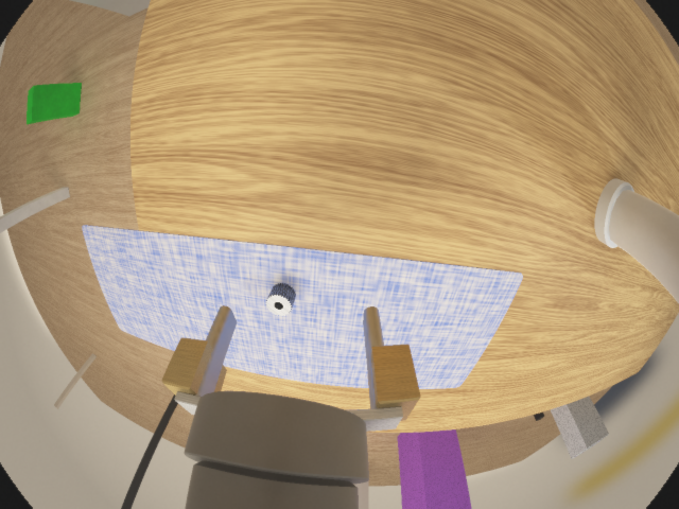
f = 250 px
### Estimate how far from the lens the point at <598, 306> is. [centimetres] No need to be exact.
25 centimetres.

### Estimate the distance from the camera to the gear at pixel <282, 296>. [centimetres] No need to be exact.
23 centimetres.

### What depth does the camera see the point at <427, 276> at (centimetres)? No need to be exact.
23 centimetres.

